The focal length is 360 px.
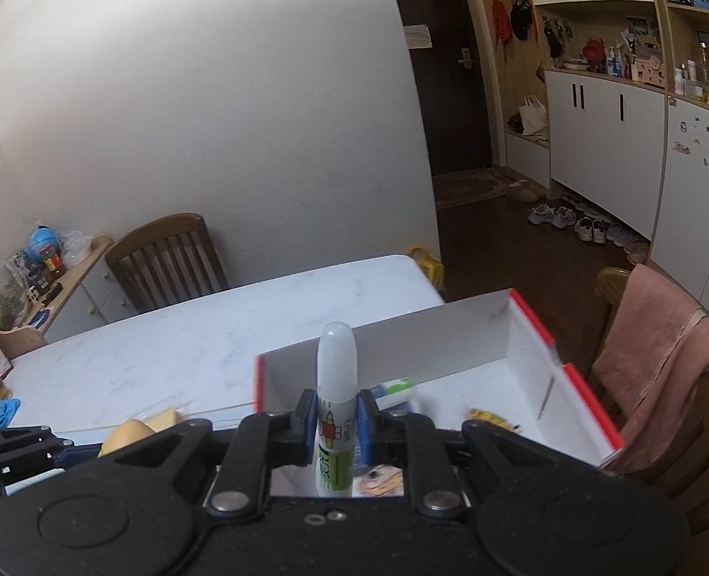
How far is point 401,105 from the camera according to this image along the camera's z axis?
1.154 meters

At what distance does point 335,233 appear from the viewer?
1.372 m

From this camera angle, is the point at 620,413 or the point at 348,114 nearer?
the point at 620,413

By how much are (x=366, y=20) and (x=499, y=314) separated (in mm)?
1113

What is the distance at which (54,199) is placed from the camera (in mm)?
1034

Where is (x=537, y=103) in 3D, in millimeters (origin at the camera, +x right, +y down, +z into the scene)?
(1407, -1434, 2245)

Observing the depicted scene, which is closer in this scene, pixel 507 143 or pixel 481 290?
pixel 481 290

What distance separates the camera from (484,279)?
5.783ft

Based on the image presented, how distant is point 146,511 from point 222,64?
50.23 inches

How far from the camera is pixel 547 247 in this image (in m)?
1.874

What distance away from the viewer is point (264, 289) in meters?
0.654

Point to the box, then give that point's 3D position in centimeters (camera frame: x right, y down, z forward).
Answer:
[442, 331], at (9.3, 4.5, 37.0)

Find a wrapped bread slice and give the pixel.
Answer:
[167,418]

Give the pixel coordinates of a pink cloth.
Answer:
[654,360]

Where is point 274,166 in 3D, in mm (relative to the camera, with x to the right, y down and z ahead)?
(-276, -431, 1197)

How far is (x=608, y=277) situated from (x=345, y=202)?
3.264ft

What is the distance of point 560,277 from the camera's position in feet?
5.389

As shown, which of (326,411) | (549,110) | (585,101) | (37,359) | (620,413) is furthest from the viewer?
(549,110)

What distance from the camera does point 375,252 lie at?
4.747 ft

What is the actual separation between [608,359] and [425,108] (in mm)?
2618
